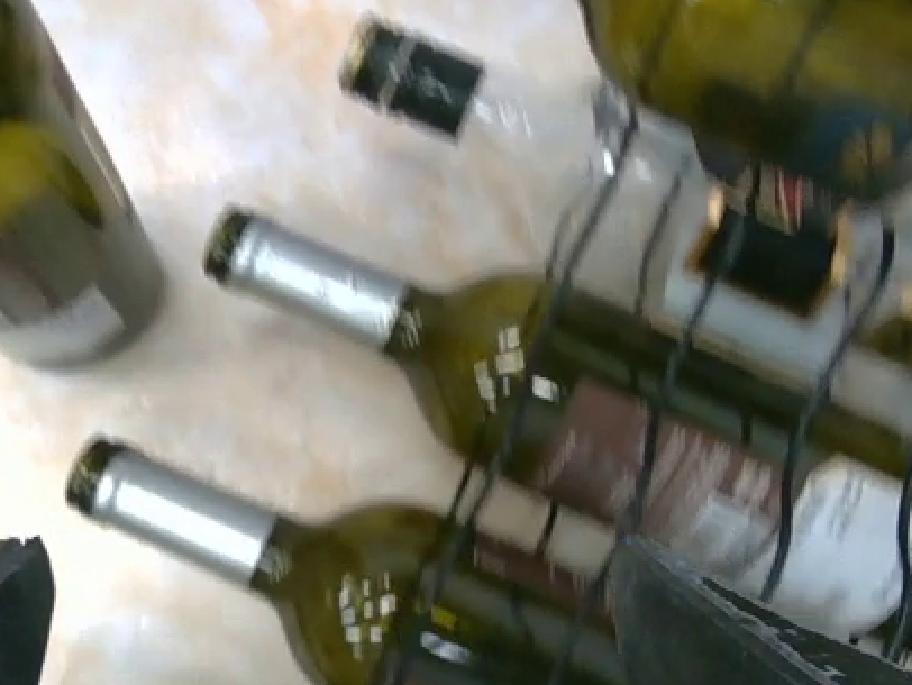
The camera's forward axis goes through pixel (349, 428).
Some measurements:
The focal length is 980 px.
Tell me the coordinates of the dark green wine bottle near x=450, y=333 in the camera's frame of reference, where the axes are x right, y down, z forward, in mm.
Answer:
(34, -32, 328)
